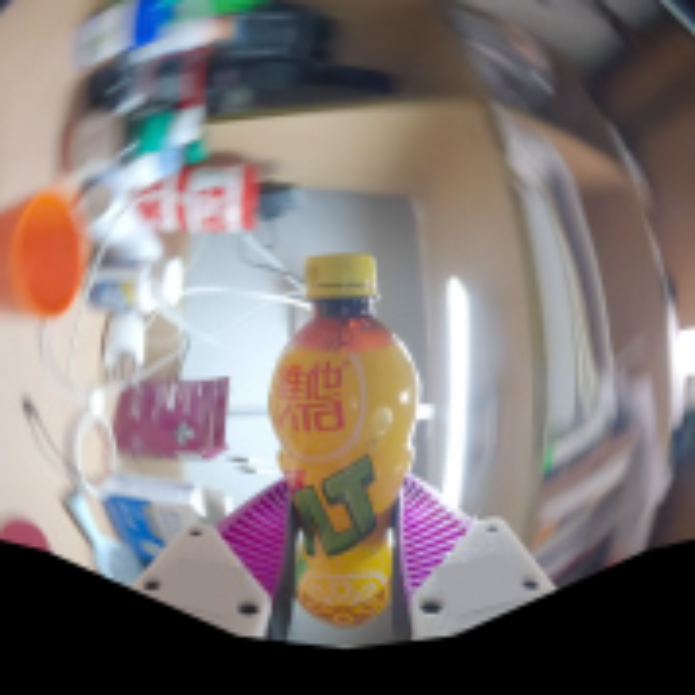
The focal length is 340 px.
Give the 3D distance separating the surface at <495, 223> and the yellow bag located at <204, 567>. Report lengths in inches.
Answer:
Not visible
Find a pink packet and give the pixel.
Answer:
<172, 417>
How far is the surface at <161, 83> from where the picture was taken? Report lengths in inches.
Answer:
10.3
